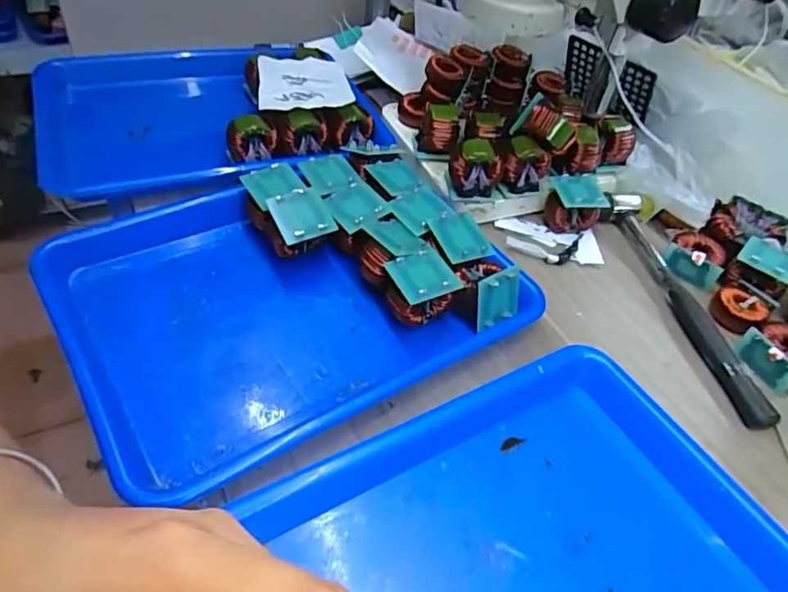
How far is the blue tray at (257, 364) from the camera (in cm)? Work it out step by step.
Edge pixels: (100, 452), (536, 282)
Actual span across the view ~ 37.0 cm
Apparent span = sqrt((536 - 100)**2 + (452 - 282)**2) = 468 px
Focal length ~ 550 px
Depth = focal length * actual span / apparent span = 550 * 37.0 / 468 = 43.5 cm
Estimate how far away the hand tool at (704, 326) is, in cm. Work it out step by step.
Edge pixels: (620, 218), (768, 427)
Actual span across the view ~ 22.7 cm
Apparent span = sqrt((768 - 620)**2 + (427 - 218)**2) = 256 px
Depth = focal length * actual span / apparent span = 550 * 22.7 / 256 = 48.8 cm
